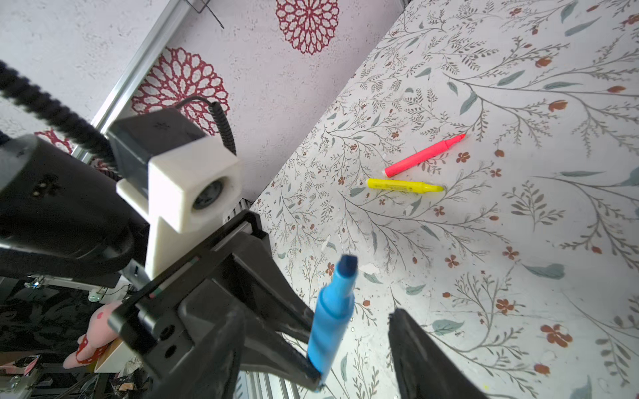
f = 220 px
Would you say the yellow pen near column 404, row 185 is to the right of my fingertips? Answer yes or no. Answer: Yes.
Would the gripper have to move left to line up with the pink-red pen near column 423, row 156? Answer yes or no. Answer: No.
